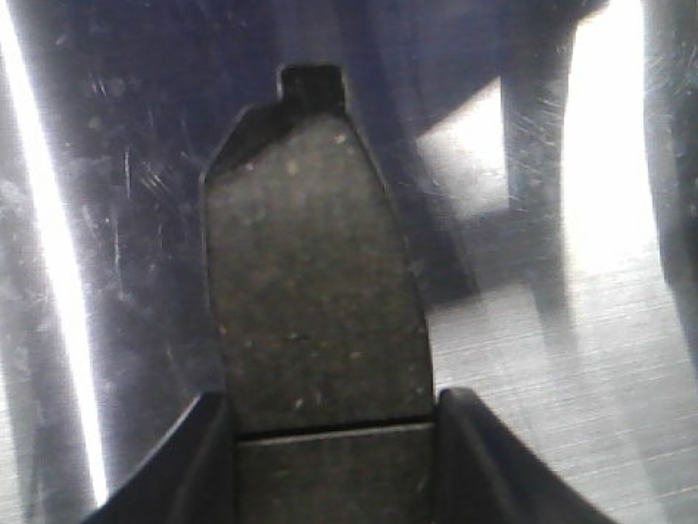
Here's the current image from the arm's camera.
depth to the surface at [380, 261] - 11.4 centimetres
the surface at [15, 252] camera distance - 27.3 centimetres
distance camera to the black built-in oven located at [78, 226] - black built-in oven not found
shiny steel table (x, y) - [648, 424]
